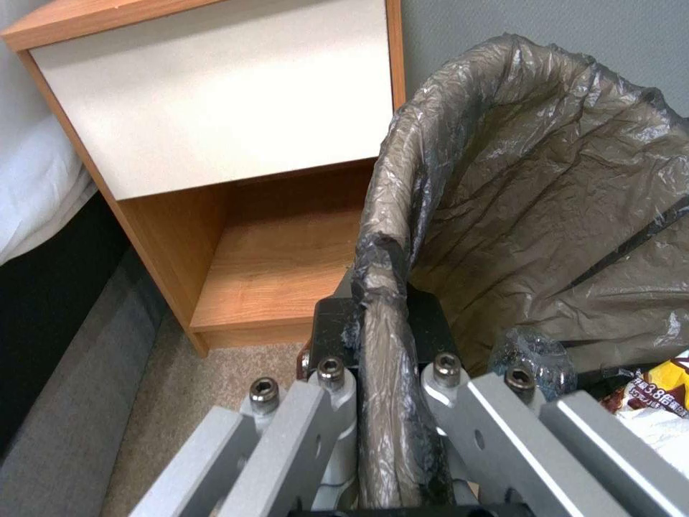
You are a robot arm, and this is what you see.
Q1. Distance of the spot at pixel [483, 187] from the lens?
A1. 0.184m, roughly.

Q2. What's the camera depth reading for the trash bin at pixel [545, 215]?
A2. Approximately 0.196m.

Q3. How much distance separates the camera from the spot at pixel [413, 477]?
A3. The depth is 0.084m.

